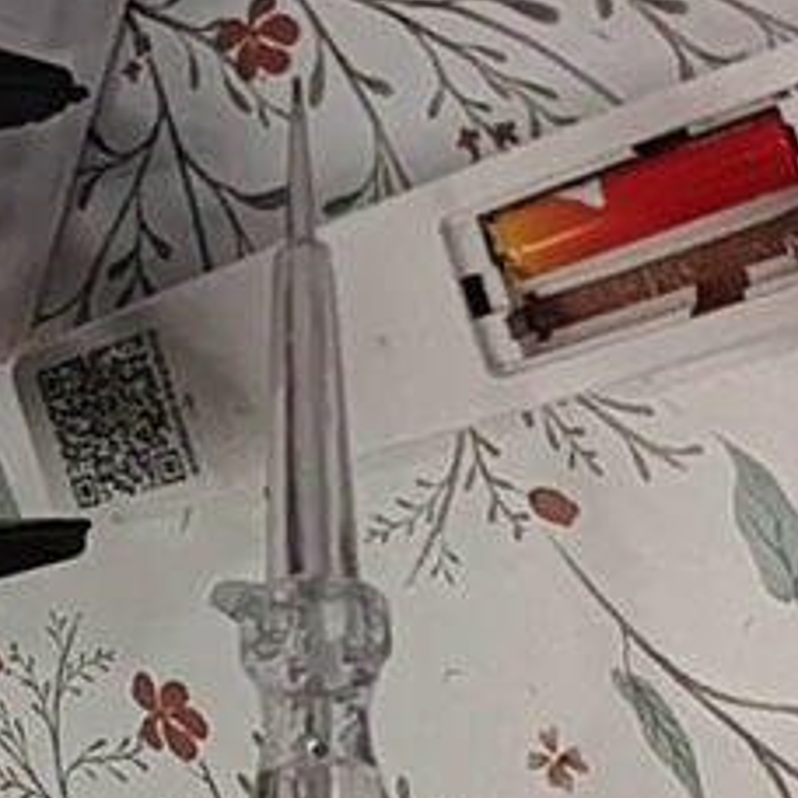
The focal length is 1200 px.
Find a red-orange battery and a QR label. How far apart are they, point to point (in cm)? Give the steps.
Red-orange battery: at (645, 197), depth ≈ 15.4 cm
QR label: at (110, 400), depth ≈ 19.9 cm
Gap across the image ≈ 8.3 cm
Depth gap = 19.9 − 15.4 = 4.5 cm
Straight-line distance = √(gap across the image² + depth gap²) = √(8.3² + 4.5²) = 9.4 cm
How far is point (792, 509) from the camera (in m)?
0.167
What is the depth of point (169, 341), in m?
0.192
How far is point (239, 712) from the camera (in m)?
0.222
